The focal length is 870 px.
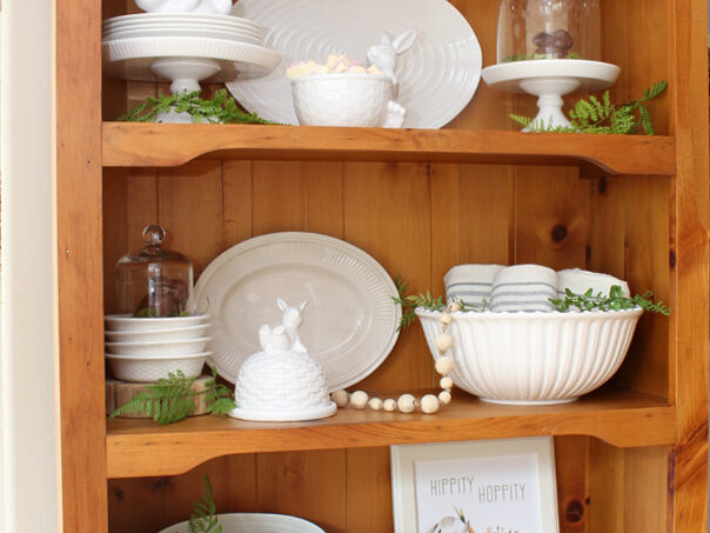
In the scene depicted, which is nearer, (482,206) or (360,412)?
(360,412)

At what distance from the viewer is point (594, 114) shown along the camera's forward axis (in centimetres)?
136

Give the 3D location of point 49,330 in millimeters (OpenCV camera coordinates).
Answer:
(-450, 94, 1299)

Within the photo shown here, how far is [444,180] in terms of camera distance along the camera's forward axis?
1.59 m

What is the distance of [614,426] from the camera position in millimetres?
1319

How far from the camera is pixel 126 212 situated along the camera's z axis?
4.76ft

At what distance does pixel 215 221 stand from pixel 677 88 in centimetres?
78

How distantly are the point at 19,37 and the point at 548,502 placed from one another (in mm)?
1155

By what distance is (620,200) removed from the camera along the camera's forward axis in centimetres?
153

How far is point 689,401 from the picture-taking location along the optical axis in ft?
4.39

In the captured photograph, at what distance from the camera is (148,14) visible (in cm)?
124

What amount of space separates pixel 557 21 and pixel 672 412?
26.5 inches

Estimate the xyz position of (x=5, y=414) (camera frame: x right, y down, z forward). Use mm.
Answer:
(-516, 219, 1302)

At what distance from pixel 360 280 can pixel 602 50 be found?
614 mm

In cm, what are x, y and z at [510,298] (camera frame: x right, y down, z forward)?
(25, 5, 140)

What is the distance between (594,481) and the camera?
5.33 ft

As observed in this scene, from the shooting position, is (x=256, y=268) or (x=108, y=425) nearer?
(x=108, y=425)

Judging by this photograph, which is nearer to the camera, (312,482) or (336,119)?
(336,119)

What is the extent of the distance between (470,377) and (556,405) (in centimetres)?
14

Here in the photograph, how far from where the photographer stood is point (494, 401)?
4.59ft

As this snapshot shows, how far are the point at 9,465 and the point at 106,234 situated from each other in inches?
14.6
